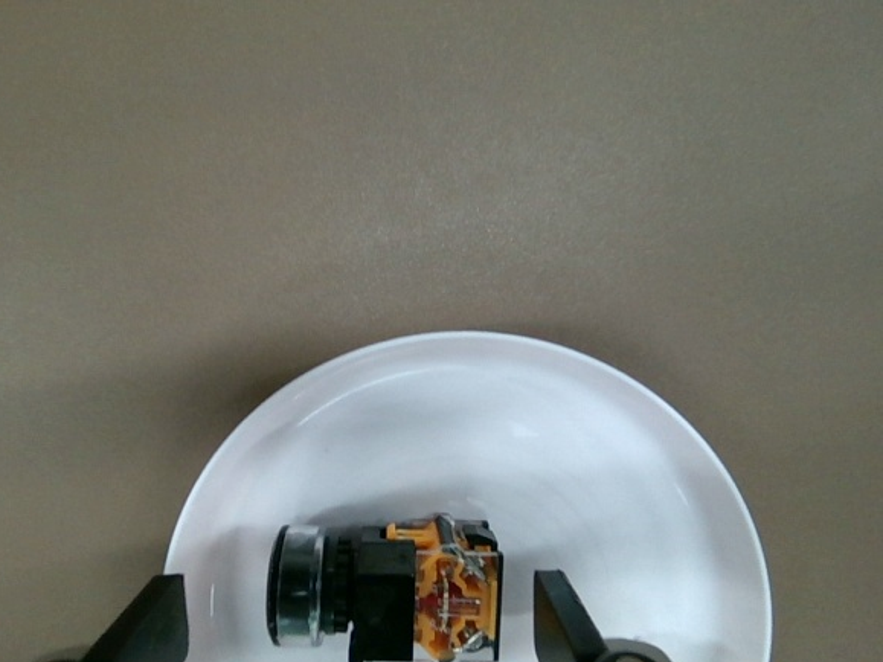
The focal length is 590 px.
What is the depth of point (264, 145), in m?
0.183
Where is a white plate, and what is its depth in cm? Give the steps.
Pixel: (511, 430)
Opposite edges: (176, 532), (754, 532)
Apparent size = 754 - 176 = 578 px
Physical size ≈ 17.5 cm
Distance = focal length × physical size / apparent size = 590 × 17.5 / 578 = 17.9 cm
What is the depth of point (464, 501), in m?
0.191
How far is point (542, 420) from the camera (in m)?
0.186
